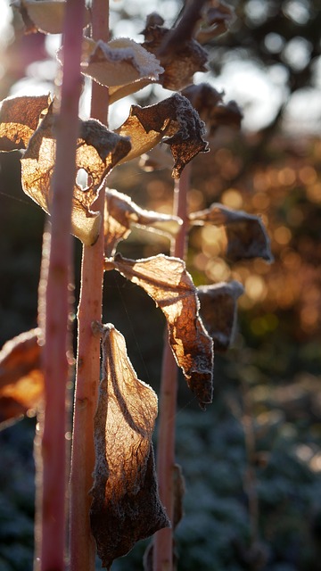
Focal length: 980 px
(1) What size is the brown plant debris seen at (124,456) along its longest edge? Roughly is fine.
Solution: 7 cm
